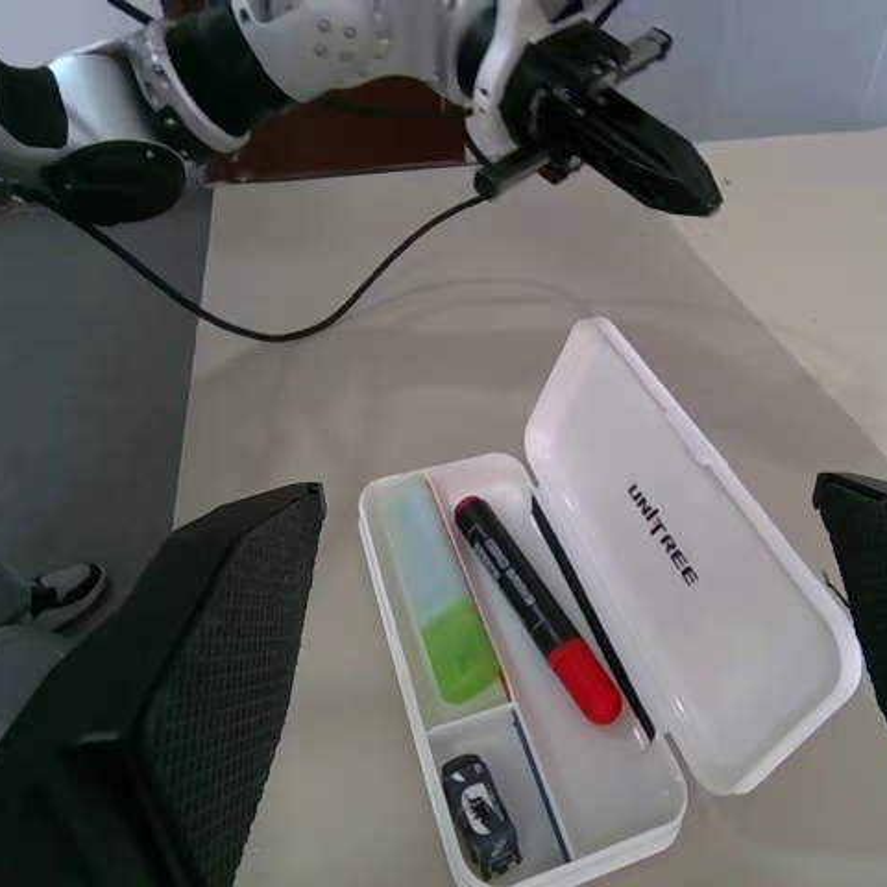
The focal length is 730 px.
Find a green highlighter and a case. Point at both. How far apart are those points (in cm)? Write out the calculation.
Green highlighter: at (461, 655), depth ≈ 30.0 cm
Case: at (740, 656), depth ≈ 24.3 cm
Difference across the image ≈ 9.9 cm
Depth difference = 30.0 - 24.3 = 5.7 cm
Total distance = √(difference across the image² + depth difference²) = √(9.9² + 5.7²) = 11.4 cm
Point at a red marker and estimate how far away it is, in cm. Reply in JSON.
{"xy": [564, 647], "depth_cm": 29.8}
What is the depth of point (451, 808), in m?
0.259
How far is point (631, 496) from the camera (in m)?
0.301
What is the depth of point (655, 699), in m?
0.291
